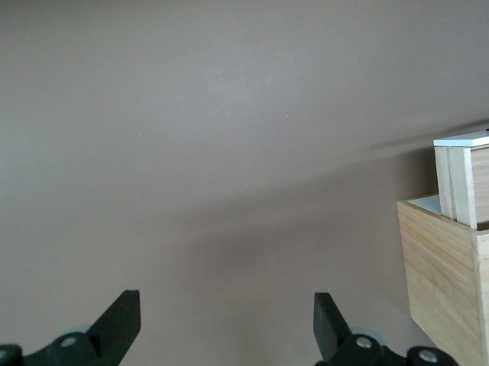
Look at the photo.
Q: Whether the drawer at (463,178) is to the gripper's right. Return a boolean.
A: True
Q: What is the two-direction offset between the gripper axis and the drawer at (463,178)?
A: Move the gripper 305 mm right and 52 mm up.
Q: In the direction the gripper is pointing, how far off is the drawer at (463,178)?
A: Estimated 242 mm.
